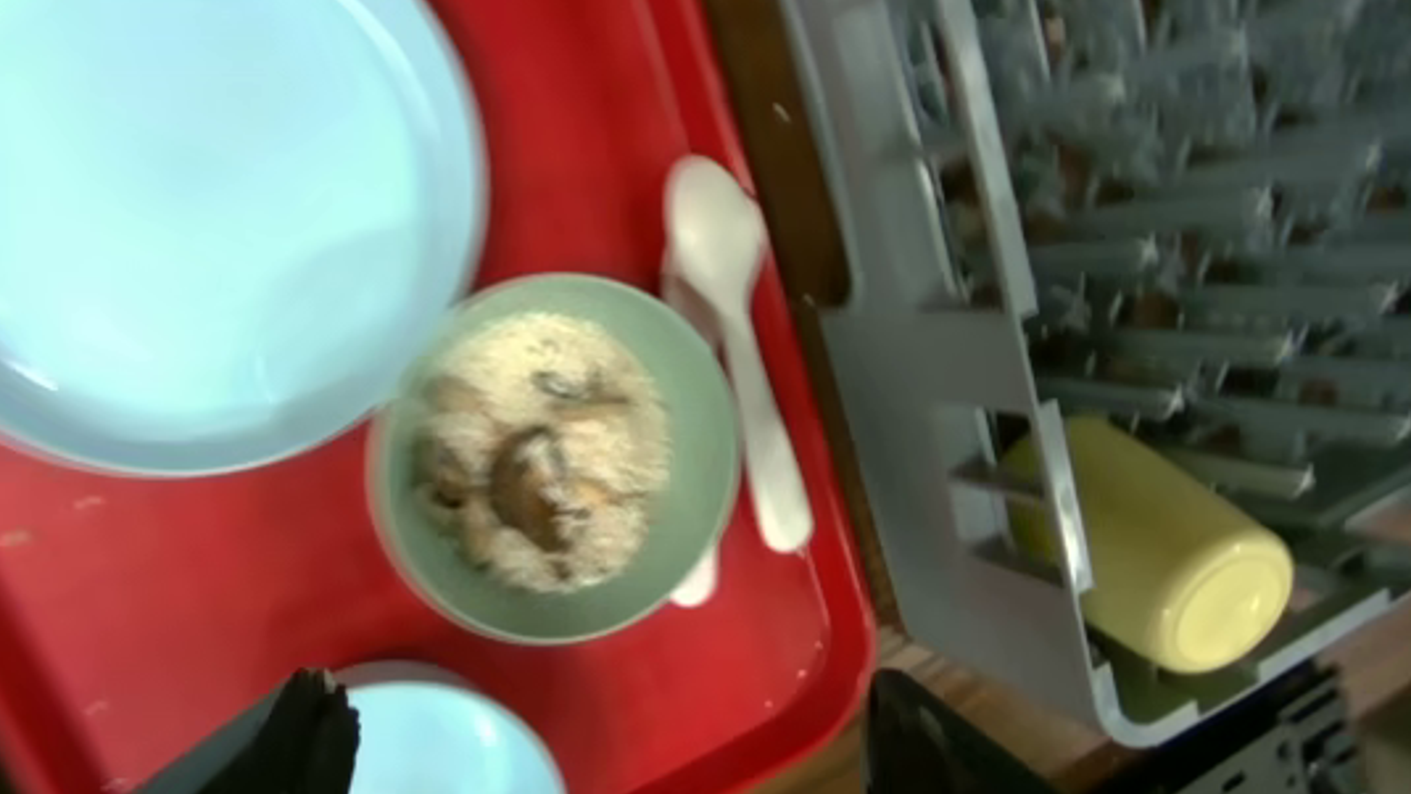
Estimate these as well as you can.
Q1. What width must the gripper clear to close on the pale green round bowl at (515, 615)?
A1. 11.6 cm

